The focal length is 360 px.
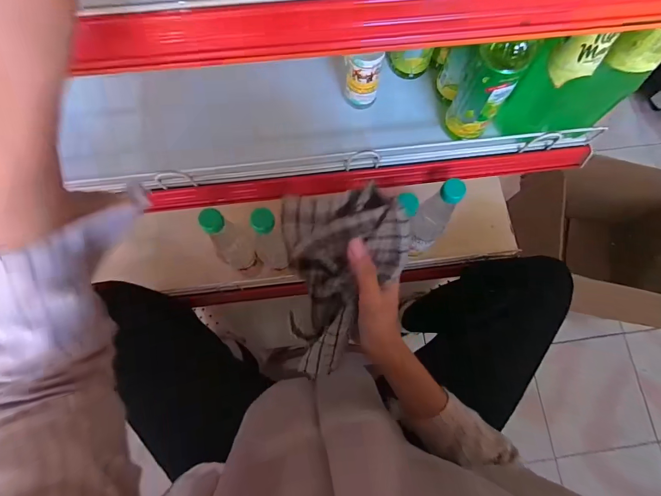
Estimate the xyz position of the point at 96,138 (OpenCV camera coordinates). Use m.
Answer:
(-0.289, -0.136, 0.450)

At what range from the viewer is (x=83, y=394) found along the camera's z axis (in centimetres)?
24.8

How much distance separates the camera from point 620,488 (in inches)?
37.46

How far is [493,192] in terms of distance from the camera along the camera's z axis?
73.5 cm

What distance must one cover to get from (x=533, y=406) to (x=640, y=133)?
1057 mm

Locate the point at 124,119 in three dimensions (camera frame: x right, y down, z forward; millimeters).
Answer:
(-266, -166, 469)

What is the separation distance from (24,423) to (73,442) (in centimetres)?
3.5

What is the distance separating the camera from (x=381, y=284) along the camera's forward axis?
1.031ft

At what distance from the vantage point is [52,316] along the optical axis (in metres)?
0.217

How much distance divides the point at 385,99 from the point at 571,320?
3.273ft

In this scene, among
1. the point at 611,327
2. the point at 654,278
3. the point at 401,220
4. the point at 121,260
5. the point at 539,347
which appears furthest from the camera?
the point at 611,327

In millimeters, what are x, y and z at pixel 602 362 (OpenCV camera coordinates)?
(767, 321, 1023)

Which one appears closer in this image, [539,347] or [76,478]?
[76,478]

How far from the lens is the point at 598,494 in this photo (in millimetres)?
951

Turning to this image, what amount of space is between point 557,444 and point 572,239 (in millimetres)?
596

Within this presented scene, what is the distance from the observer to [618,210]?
990 millimetres

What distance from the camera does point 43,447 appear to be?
21.5cm

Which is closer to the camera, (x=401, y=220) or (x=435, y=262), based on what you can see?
(x=401, y=220)

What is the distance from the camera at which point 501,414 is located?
22.68 inches

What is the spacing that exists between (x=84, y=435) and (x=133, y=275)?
1.687 feet

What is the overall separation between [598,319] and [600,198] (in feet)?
1.185

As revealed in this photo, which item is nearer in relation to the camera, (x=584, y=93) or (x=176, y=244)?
(x=584, y=93)

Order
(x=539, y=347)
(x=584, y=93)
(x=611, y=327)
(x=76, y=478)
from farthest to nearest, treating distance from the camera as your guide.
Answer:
(x=611, y=327)
(x=539, y=347)
(x=584, y=93)
(x=76, y=478)
